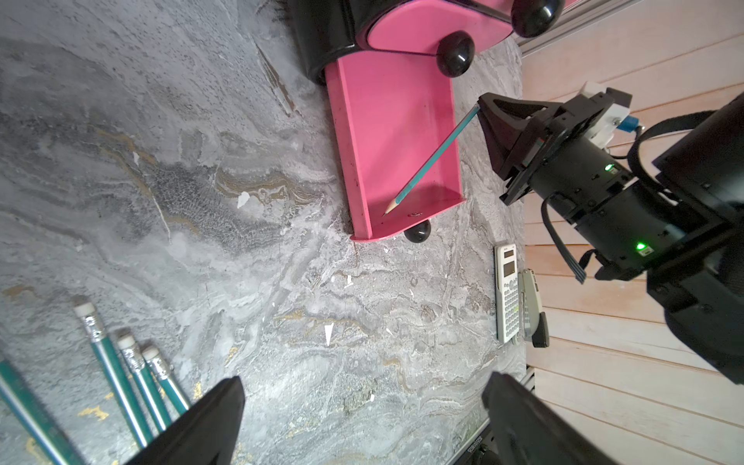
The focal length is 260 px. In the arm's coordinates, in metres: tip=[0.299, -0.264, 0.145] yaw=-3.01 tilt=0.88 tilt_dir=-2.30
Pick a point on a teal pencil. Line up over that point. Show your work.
Teal pencil: pixel (431, 159)
Where the gripper would land: (246, 318)
Gap right in the picture: about 0.150 m
Gap up in the picture: about 0.129 m
Picture right, in the arm's axes = (cos(yaw), sin(yaw)) = (cos(-3.01), sin(-3.01)) = (-0.991, -0.131)
Picture up, in the arm's axes = (-sin(yaw), cos(yaw)) = (0.131, -0.991)
Move = gap right * picture right + gap up * picture up = 0.150 * (-0.991, -0.131) + 0.129 * (0.131, -0.991) = (-0.132, -0.147) m
Goal = tip + move = (0.299, -0.264) + (-0.132, -0.147) = (0.167, -0.411) m
Distance to move = sqrt((-0.132)^2 + (-0.147)^2) = 0.198 m
Already lined up (within 0.02 m)? 0.198 >= 0.02, so no
